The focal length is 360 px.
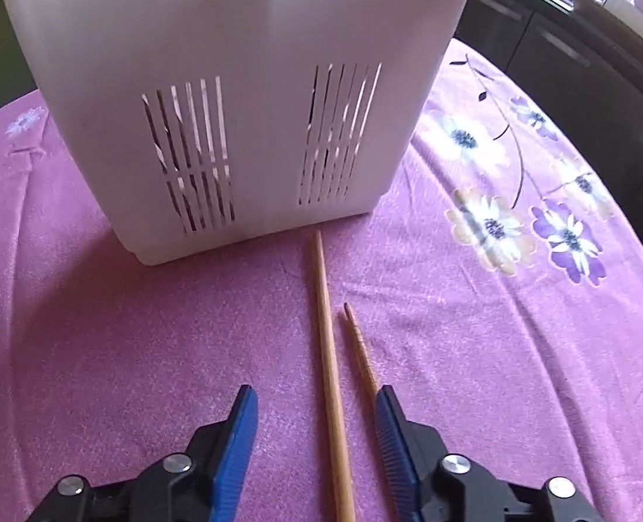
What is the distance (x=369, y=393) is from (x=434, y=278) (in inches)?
2.74

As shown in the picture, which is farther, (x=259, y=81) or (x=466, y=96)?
(x=466, y=96)

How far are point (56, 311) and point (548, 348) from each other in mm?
261

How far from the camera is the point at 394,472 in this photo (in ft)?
0.262

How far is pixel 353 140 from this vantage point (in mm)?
139

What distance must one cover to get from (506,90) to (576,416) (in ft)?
1.037

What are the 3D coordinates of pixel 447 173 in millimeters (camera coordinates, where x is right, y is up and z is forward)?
(82, 59, 224)

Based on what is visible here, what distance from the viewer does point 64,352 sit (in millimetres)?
136

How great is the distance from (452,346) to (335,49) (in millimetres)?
136

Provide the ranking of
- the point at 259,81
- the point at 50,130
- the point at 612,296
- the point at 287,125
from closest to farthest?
the point at 259,81
the point at 287,125
the point at 612,296
the point at 50,130

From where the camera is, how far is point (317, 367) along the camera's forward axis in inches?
5.86

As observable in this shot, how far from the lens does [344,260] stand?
179 millimetres

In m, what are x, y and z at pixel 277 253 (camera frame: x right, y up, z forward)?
(-0.021, 0.004, 0.176)

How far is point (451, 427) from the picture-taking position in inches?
5.53

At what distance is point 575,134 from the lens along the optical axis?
61.5 cm

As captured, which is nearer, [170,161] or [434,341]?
[170,161]

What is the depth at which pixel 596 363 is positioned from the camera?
166 millimetres
